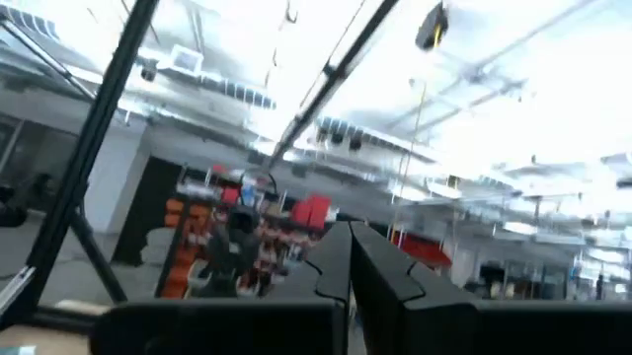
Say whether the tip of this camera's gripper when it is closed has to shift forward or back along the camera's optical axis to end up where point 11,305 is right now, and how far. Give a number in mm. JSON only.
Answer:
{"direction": "forward", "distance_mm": 491}

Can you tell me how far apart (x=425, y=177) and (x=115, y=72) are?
4848mm

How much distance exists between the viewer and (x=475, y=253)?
4960 mm

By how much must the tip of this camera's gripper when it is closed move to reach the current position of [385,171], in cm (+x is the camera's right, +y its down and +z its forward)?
(106.9, -14.3, 492.9)

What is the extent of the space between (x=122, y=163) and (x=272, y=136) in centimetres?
213.8

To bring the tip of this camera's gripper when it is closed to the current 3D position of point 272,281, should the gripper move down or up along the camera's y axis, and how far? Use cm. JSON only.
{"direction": "down", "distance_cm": 72.5}

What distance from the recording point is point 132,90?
4450 millimetres

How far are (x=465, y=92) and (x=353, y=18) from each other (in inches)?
60.08

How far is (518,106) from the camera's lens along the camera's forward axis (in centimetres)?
339.9

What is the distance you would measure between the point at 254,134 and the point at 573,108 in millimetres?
3959

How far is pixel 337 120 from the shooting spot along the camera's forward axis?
4394 millimetres

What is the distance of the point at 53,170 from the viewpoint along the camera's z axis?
3935 millimetres

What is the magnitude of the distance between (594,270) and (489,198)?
201.5 centimetres

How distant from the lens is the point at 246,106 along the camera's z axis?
435.5 centimetres

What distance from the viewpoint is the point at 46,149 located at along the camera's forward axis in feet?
13.02

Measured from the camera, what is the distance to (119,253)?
12.911ft

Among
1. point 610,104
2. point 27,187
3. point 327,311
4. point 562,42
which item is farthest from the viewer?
point 27,187

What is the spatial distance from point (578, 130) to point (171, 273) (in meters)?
4.39

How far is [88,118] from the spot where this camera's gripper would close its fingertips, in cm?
77.5

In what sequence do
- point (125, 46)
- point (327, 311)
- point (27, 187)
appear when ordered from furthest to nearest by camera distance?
1. point (27, 187)
2. point (125, 46)
3. point (327, 311)

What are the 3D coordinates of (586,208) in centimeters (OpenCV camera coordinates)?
(421.6, 46.4, 495.0)

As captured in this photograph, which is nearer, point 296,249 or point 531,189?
point 296,249

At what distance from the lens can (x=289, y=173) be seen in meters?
4.88

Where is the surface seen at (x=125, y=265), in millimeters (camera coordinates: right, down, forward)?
(-2354, 1070, 3900)

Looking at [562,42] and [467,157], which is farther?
[467,157]

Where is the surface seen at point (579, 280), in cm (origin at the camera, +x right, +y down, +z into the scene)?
(411.7, 159.8, 496.3)
